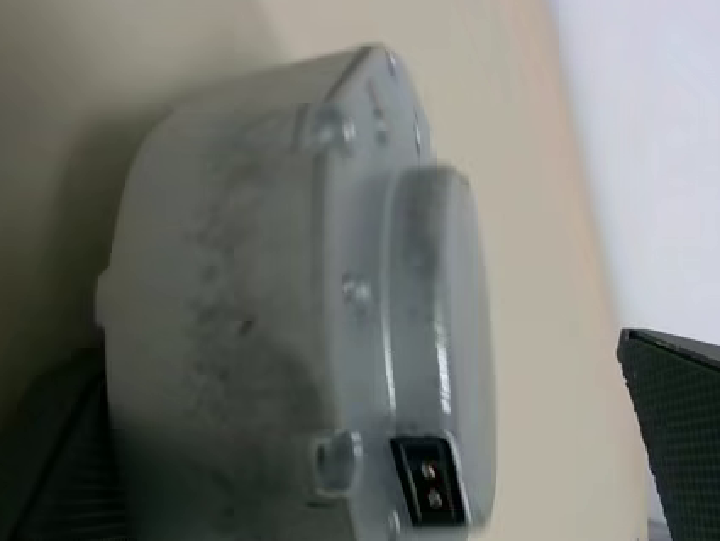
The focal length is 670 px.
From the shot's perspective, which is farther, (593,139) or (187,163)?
(593,139)

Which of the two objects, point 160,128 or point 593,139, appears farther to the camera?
point 593,139

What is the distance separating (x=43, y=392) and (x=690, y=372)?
0.250ft

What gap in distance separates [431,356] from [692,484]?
0.129 ft

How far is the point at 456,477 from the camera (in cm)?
7.8

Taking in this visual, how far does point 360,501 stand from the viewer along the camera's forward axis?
67 mm

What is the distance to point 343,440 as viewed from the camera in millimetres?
66

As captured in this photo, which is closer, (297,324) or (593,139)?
(297,324)

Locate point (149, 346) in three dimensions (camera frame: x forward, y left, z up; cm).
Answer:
(7.0, 2.2, -0.8)

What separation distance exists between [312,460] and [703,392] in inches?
1.89

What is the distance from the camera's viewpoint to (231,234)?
0.228 feet

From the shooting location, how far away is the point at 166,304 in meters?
0.070

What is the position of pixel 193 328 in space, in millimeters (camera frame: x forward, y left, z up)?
(69, 17, -6)

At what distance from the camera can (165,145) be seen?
78mm

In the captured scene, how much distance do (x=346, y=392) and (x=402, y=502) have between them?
0.076ft

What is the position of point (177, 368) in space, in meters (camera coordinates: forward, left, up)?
(0.070, 0.019, -0.010)

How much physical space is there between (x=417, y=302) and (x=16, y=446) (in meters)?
0.043

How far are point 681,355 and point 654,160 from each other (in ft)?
1.730

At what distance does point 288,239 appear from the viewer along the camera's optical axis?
6.8 cm

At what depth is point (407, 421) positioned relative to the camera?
73 mm

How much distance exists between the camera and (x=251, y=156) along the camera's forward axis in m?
0.073
